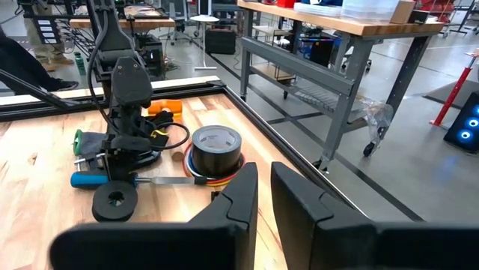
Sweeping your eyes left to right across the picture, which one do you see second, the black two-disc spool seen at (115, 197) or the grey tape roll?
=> the grey tape roll
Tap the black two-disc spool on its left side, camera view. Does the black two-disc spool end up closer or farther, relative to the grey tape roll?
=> closer
